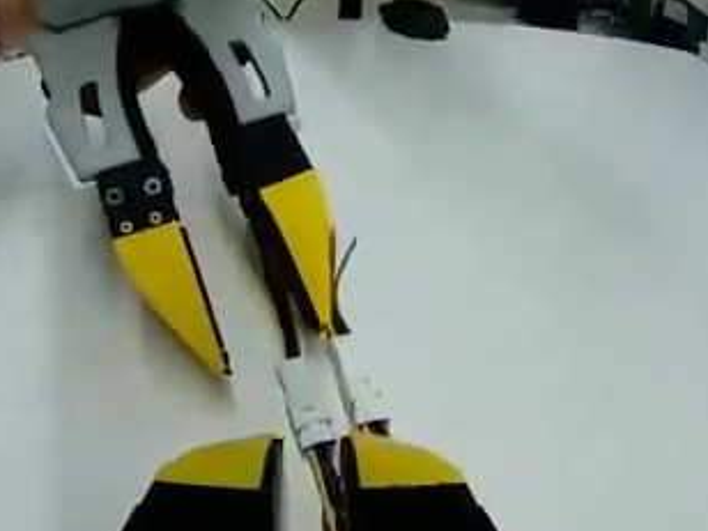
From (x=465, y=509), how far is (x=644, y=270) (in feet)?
0.642

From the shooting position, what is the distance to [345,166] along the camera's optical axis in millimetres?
260

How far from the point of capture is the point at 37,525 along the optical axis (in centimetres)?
10.4

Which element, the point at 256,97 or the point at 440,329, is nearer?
the point at 256,97

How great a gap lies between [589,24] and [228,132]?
17.176 feet

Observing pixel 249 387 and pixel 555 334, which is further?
pixel 555 334

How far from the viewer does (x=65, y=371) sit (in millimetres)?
145

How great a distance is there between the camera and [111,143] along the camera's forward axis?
0.431ft

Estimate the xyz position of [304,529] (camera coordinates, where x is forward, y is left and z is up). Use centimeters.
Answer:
(12.0, 1.2, -7.4)

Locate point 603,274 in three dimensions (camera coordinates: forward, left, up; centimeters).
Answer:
(21.2, -12.0, -0.6)

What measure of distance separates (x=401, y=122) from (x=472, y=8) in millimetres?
4643

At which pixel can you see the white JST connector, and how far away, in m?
[318,398], 0.147 m

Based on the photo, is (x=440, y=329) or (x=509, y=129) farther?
(x=509, y=129)

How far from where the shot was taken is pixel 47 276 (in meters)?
0.175

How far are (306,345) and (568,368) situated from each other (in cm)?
9.9

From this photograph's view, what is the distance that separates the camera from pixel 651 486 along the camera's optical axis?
0.132 metres

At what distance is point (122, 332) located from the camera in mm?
162

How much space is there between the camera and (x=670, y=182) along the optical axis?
0.292 metres
